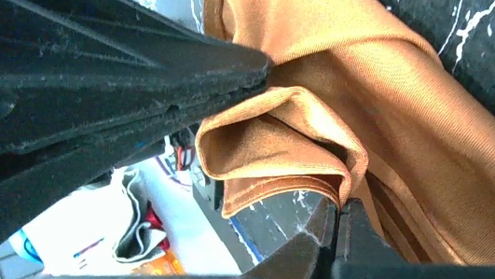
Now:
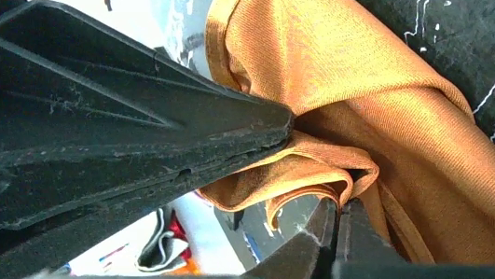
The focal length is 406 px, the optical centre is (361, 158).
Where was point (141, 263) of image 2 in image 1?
[119, 254]
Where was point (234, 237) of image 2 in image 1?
[218, 222]
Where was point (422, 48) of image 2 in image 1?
[388, 7]
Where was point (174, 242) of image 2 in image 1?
[152, 232]
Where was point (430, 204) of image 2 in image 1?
[400, 144]
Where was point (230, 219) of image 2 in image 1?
[211, 199]
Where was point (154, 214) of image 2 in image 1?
[129, 205]
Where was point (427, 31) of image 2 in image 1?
out of view
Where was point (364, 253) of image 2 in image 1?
on the gripper
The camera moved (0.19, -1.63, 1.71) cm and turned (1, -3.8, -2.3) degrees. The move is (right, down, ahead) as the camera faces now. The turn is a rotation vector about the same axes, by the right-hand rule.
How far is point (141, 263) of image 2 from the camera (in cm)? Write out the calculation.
In image 1: (119, 254)
Lens distortion: small
With the camera's turn undone = (119, 254) rotated by (-1, 3.8, 2.3) degrees = (150, 249)
Parallax in y = 249 − 263 = -14 px
Pixels from centre = 249 − 158 = 91 px
Depth = (focal length × move down − pixels from centre × move ahead) / parallax = (406 × (-1.63) − 91 × 1.71) / (-14) = (-661.78 − 155.61) / (-14) = -817.39 / (-14) = 58.4 cm
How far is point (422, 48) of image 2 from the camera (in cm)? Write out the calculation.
In image 1: (388, 7)
Lens distortion: small
With the camera's turn undone = (388, 7) rotated by (-1, 3.8, 2.3) degrees = (421, 16)
Parallax in y = 16 − 48 = -32 px
Pixels from centre = 16 − 158 = -142 px
Depth = (focal length × move down − pixels from centre × move ahead) / parallax = (406 × (-1.63) − (-142) × 1.71) / (-32) = (-661.78 − (-242.82)) / (-32) = -418.96 / (-32) = 13.1 cm
